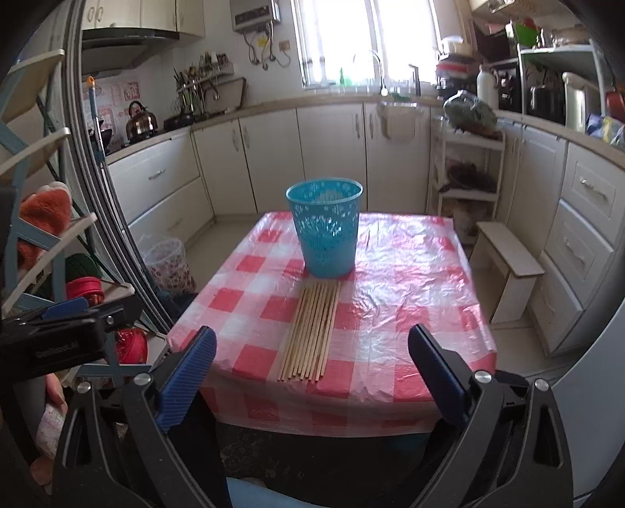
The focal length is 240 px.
<question>What width must the gripper clear to close on the teal cut-out basket?</question>
<answer>10.4 centimeters</answer>
<question>The teal cut-out basket and the kettle at pixel [141, 127]: which is further from the camera?</question>
<answer>The kettle</answer>
<question>Give me the longest visible dimension of the teal cut-out basket.</question>
<answer>19.0 centimeters</answer>
